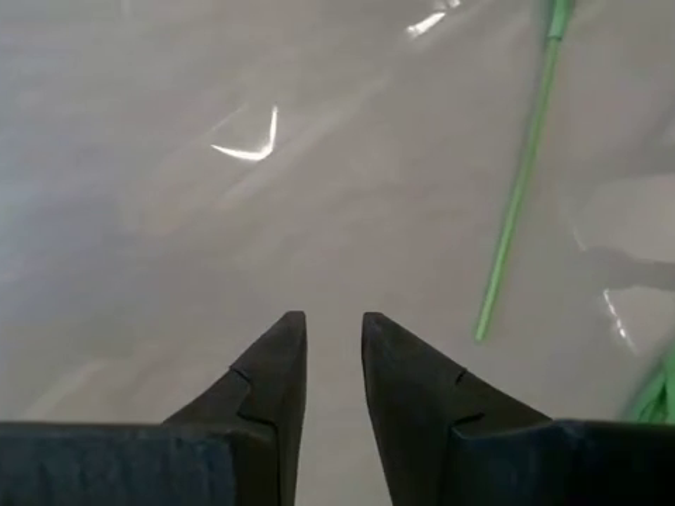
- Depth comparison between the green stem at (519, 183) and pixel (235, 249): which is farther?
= green stem at (519, 183)
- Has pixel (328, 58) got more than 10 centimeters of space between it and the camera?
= Yes.
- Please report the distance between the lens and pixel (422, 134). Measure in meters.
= 0.216
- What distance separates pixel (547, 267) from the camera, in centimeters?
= 26.6
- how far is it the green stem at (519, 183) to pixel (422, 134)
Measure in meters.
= 0.068
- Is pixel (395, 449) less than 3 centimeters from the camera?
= No.
